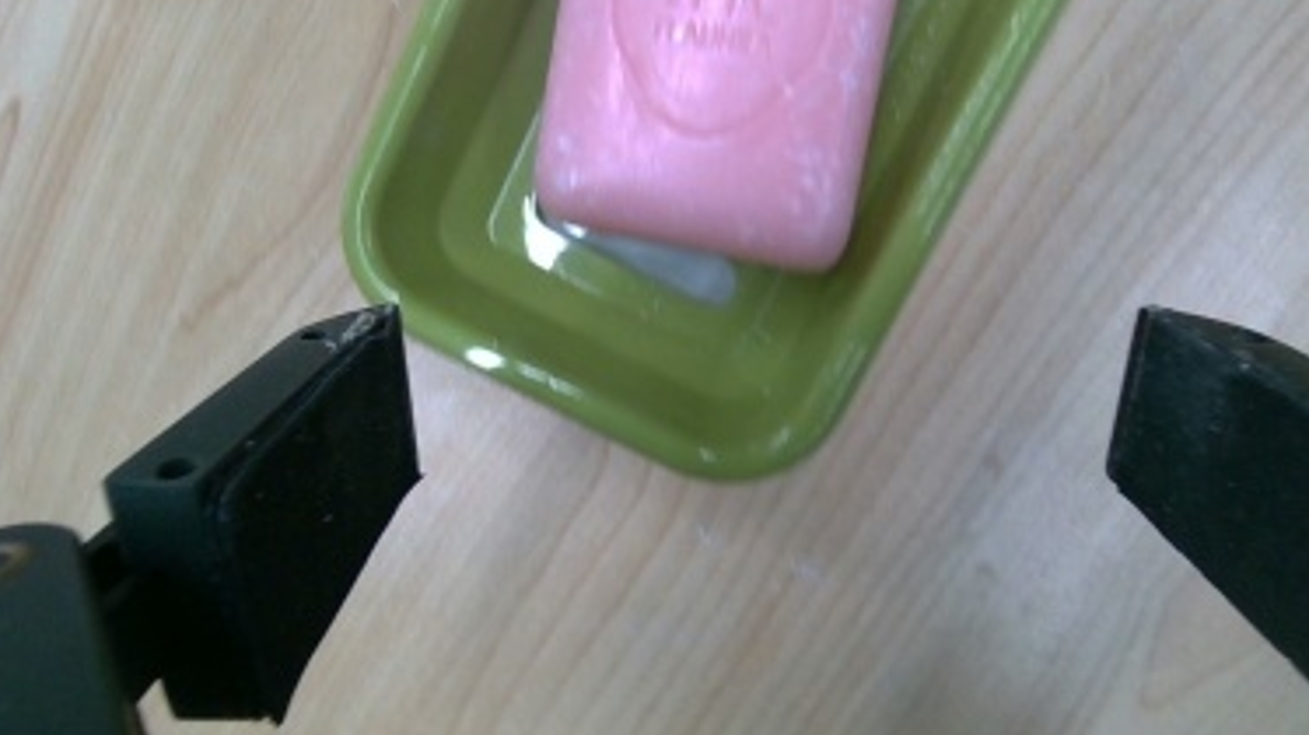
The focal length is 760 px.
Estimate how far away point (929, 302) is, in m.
0.156
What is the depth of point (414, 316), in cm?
12.8
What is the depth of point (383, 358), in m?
0.087
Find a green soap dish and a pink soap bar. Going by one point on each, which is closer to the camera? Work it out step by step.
Green soap dish: at (712, 379), depth ≈ 14.6 cm
Pink soap bar: at (726, 5), depth ≈ 11.3 cm
Depths: 11.3 < 14.6
Closer: pink soap bar
